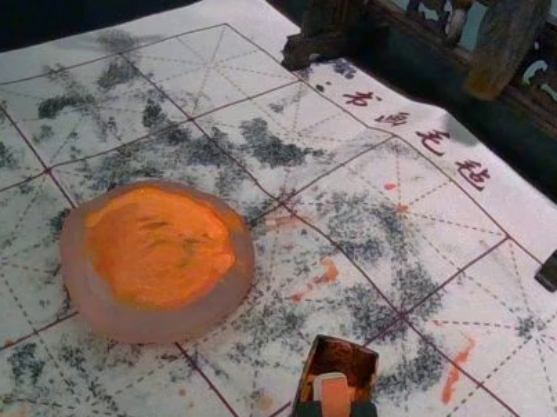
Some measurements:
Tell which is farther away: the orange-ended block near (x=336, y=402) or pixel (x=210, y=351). pixel (x=210, y=351)
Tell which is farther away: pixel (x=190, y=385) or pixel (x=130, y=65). pixel (x=130, y=65)
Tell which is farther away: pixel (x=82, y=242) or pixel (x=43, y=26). pixel (x=43, y=26)
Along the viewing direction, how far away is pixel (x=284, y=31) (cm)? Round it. 47 centimeters
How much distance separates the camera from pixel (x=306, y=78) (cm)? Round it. 43 centimeters
